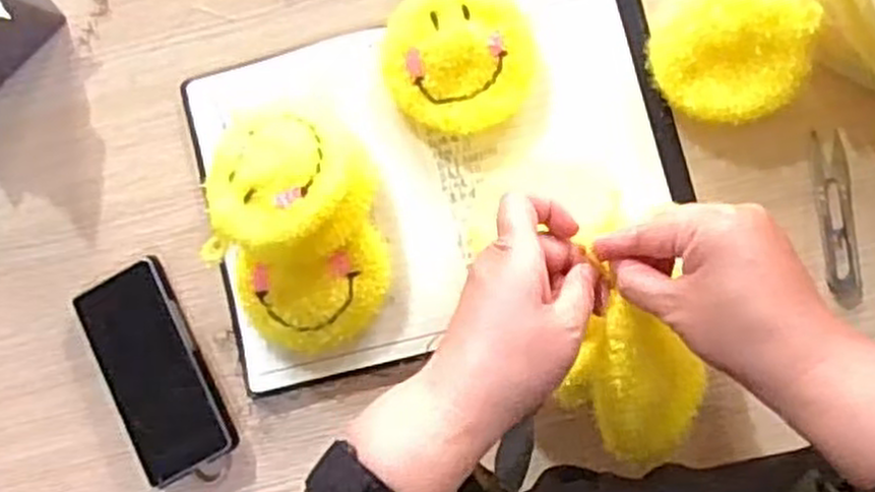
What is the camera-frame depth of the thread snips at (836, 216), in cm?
57.9
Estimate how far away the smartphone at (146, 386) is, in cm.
61.1
